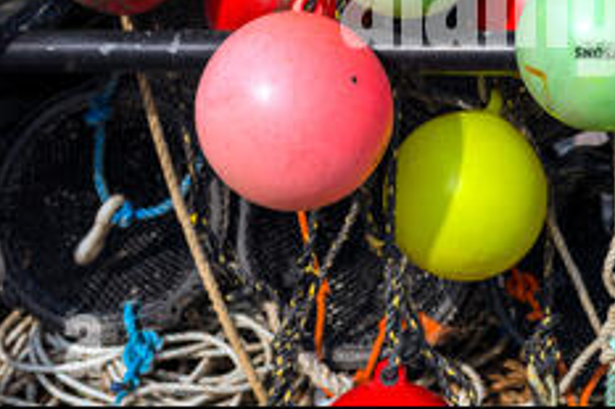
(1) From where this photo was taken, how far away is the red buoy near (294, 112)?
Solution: The red buoy near (294, 112) lies at roughly 1.33 meters from the camera.
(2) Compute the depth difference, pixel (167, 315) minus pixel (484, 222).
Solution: The distance from the camera to pixel (167, 315) exceeds that to pixel (484, 222) by 0.45 meters.
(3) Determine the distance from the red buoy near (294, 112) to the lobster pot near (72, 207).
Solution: The 3D distance between the red buoy near (294, 112) and the lobster pot near (72, 207) comes to 0.77 meters.
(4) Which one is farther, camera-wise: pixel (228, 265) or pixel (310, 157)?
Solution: Of pixel (228, 265) and pixel (310, 157), the more distant from the viewpoint is pixel (228, 265).
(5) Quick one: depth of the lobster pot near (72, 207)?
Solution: The lobster pot near (72, 207) has a depth from the camera of 1.96 meters.
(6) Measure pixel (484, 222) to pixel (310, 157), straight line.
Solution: As the crow flies, pixel (484, 222) to pixel (310, 157) is 0.22 meters.
